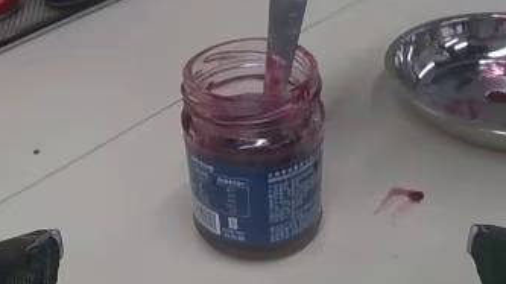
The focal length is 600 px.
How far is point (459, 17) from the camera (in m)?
0.364
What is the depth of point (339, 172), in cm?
29.7
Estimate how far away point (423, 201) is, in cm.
27.6
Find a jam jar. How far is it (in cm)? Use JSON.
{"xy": [254, 142], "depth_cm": 21.5}
